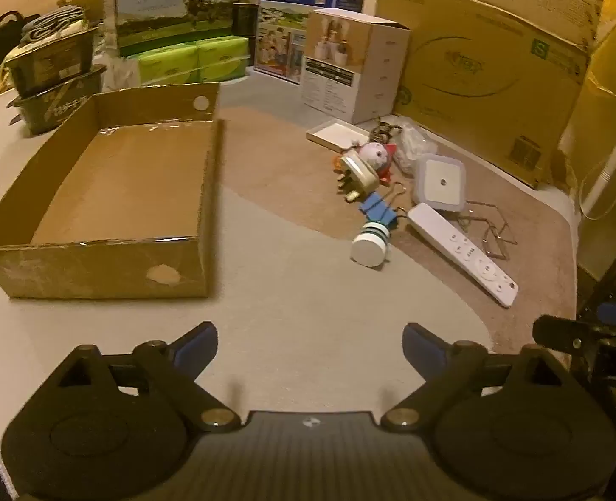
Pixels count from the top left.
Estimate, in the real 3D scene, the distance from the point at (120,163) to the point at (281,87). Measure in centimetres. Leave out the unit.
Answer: 38.0
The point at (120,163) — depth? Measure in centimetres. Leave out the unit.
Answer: 34.5
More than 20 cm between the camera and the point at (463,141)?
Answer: Yes
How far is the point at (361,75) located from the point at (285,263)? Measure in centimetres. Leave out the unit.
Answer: 33.7
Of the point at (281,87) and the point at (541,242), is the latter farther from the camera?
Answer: No
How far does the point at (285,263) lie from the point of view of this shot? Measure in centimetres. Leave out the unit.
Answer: 27.4
